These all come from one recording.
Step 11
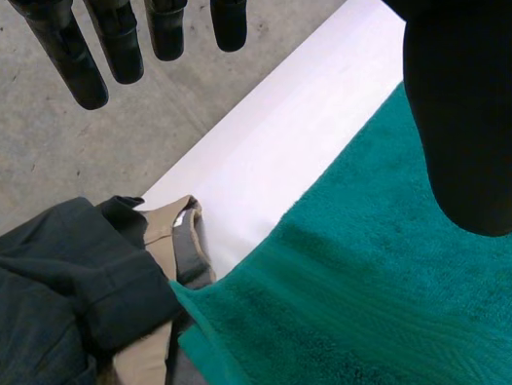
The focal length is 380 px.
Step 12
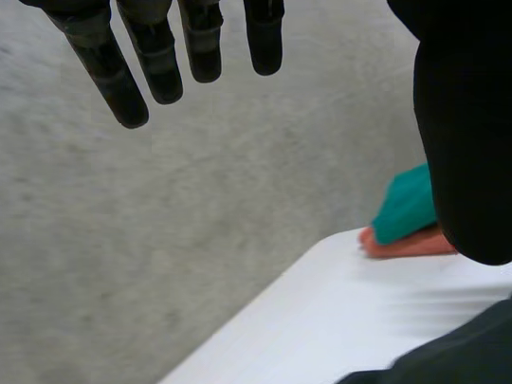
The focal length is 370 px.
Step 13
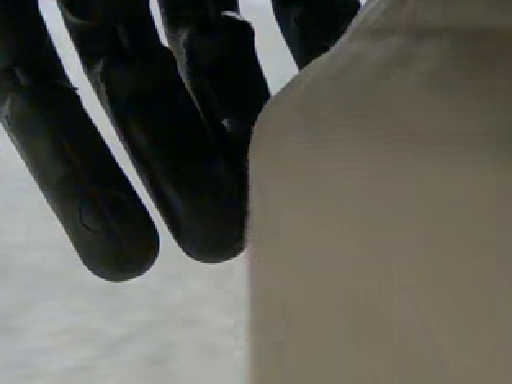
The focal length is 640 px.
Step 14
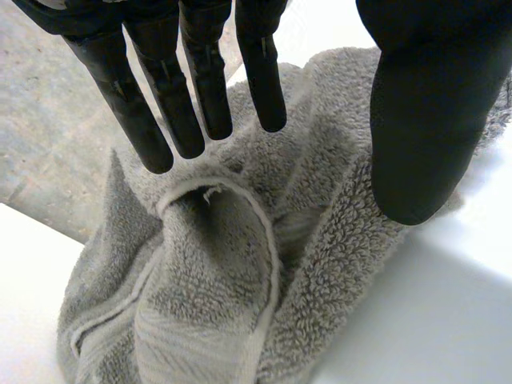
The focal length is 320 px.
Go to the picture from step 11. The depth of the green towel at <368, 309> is twenty-one centimetres.
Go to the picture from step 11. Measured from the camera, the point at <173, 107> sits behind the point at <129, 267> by forty centimetres.
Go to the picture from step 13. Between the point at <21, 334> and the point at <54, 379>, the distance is six centimetres.
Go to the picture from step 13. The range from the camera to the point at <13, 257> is seventy centimetres.
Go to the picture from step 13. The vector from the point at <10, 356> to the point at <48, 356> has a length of four centimetres.
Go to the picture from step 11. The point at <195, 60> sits sixty-seven centimetres from the camera.
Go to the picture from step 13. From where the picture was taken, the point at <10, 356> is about sixty-three centimetres away.
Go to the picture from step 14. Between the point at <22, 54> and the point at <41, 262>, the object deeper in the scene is the point at <22, 54>.
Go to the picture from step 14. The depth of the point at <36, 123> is forty-three centimetres.
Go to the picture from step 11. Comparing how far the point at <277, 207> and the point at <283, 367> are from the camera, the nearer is the point at <283, 367>.
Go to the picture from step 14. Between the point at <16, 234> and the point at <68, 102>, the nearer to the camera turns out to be the point at <16, 234>.
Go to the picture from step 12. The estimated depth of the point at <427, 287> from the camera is forty-six centimetres.
